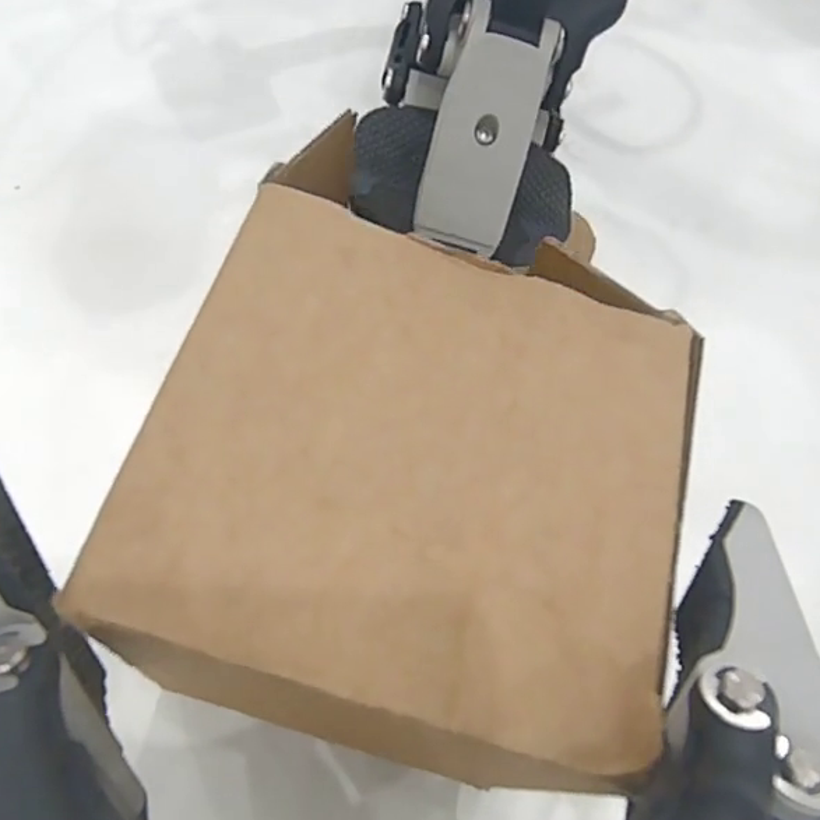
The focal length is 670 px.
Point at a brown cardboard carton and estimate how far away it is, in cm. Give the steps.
Position in the image: (423, 380)
Edges: (159, 391), (673, 590)
Size in the image = sqrt((673 - 159)^2 + (590 - 391)^2) = 551 px
True size ≈ 8.6 cm
Depth = focal length * true size / size in the image = 670 * 8.6 / 551 = 10.5 cm
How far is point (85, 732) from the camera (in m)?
0.081
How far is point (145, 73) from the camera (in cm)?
23.5
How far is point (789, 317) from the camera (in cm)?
23.4
